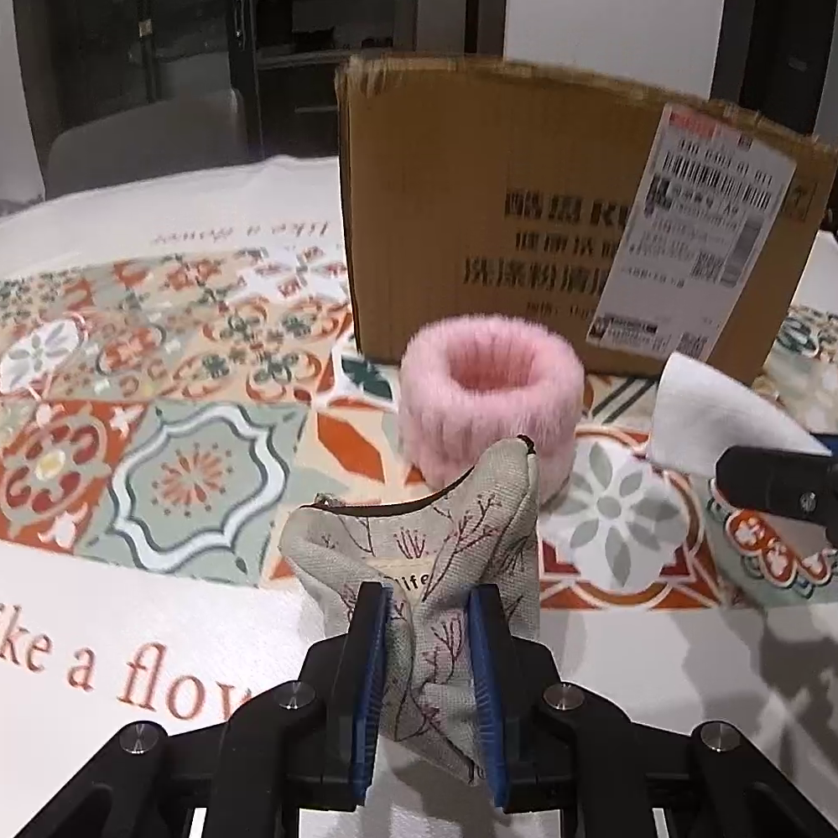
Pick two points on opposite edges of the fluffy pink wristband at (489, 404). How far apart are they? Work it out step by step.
Physical size: about 6.6 cm
Endpoints: (400, 394), (580, 415)
Size in pixels = sqrt((580 - 400)^2 + (415 - 394)^2) = 181 px
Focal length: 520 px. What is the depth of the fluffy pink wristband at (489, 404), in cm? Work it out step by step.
Depth = focal length * physical size / size in pixels = 520 * 6.6 / 181 = 19.0 cm
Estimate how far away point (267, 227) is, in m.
0.403
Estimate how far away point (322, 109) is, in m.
2.624
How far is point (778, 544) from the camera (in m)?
0.192
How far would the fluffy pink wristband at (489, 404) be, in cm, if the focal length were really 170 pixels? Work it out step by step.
Depth = focal length * physical size / size in pixels = 170 * 6.6 / 181 = 6.2 cm
